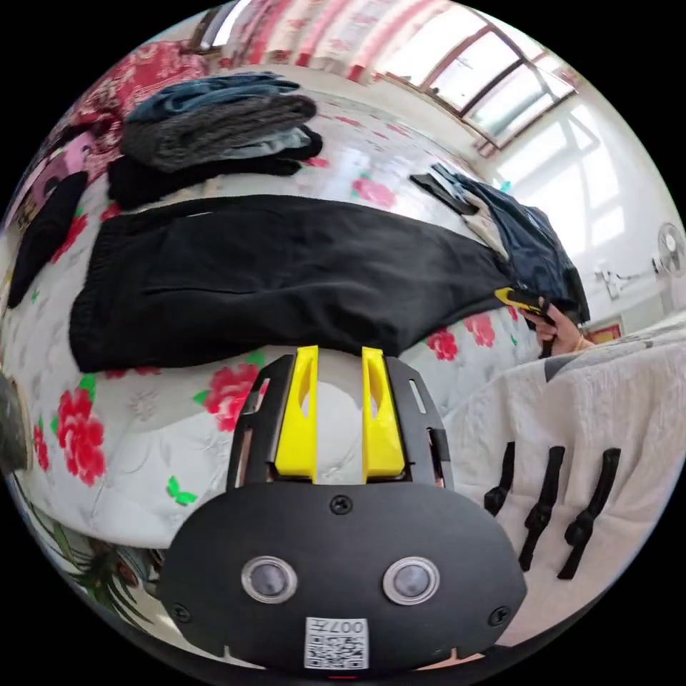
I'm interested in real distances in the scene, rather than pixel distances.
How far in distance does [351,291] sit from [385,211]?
0.951ft

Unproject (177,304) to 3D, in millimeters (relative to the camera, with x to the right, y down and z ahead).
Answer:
(-176, -47, 166)

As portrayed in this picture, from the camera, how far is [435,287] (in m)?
0.38

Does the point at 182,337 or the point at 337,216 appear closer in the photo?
the point at 182,337

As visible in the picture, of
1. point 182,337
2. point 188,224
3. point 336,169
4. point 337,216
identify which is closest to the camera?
point 182,337

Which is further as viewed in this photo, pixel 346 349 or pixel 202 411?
pixel 346 349

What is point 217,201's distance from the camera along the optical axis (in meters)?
0.24

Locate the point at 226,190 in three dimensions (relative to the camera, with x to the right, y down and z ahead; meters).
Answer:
(-0.230, -0.311, 0.279)

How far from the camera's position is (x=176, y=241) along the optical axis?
19.3 centimetres

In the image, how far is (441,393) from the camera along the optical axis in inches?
12.69

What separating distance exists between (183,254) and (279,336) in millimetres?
176

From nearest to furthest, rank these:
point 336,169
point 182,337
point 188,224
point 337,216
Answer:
point 182,337, point 188,224, point 337,216, point 336,169

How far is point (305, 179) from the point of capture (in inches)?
14.24

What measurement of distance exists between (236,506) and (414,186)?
0.86 m

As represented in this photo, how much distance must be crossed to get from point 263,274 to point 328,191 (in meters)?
0.30

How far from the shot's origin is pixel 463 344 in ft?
1.26

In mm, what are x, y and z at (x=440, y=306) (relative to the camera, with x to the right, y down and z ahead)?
(193, -86, 371)

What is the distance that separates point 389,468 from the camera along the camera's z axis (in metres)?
0.06

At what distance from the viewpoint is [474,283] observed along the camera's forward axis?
45.8 centimetres

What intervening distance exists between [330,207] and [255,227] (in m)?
0.16

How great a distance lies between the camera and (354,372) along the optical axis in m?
0.27

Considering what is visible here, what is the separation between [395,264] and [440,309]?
126 mm

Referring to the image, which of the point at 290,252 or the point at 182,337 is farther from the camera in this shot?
the point at 290,252
